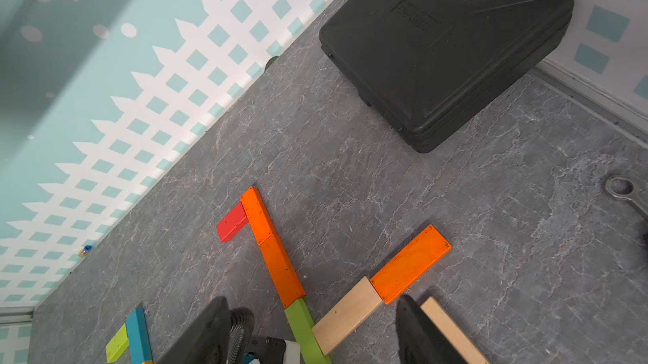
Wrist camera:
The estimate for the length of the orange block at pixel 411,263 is 9.0cm.
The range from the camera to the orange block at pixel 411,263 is 28.7cm.
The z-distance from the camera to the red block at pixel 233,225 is 43.5cm.
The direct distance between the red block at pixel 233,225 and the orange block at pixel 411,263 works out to 27.6cm.
